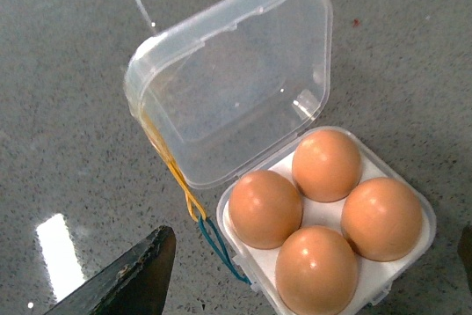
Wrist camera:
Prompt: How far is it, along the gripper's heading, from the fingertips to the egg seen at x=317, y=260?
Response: 4.1 cm more.

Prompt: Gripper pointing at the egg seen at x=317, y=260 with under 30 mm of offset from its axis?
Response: no

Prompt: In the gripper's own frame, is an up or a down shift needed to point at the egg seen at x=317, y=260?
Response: Go down.

